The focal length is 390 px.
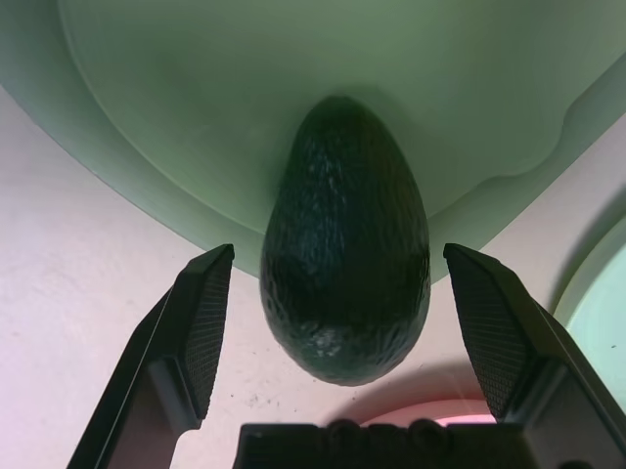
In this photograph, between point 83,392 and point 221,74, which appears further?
point 83,392

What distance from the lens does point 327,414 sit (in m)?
0.200

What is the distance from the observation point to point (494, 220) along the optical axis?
158 mm

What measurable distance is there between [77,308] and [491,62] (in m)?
0.186

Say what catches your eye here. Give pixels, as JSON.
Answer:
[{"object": "avocado", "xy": [344, 250]}]

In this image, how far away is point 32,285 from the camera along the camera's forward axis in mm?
154

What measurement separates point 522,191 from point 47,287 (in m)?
0.196

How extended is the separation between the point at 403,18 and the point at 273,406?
0.181 m

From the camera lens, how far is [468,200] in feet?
0.505

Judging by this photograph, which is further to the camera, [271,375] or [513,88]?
[271,375]

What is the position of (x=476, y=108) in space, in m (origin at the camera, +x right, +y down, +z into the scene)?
(0.061, -0.045, 0.138)

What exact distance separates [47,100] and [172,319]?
3.64 inches

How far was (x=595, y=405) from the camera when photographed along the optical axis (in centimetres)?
6.9

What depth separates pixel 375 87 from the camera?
13.4 cm

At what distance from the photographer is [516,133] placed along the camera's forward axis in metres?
0.142

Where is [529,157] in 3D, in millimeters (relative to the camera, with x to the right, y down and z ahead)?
(85, -29, 147)

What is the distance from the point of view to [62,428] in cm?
19.1

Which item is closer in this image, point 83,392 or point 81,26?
point 81,26
